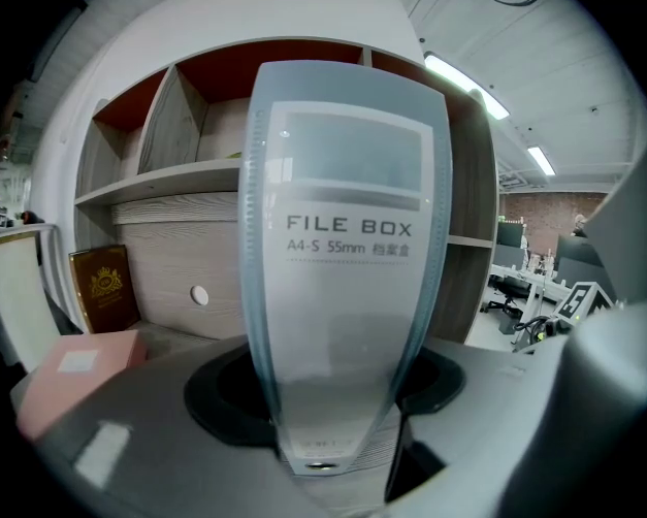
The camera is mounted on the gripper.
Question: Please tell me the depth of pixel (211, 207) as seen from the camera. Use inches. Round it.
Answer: 10

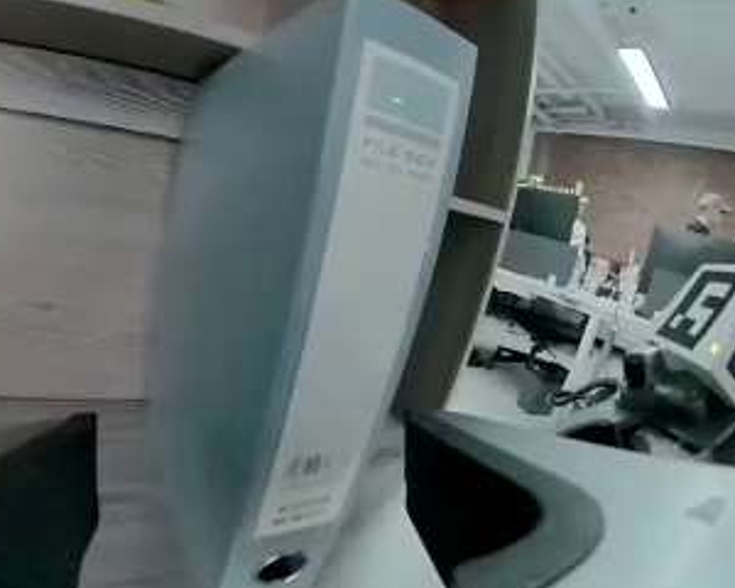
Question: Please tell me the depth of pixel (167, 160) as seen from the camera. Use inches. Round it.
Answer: 11

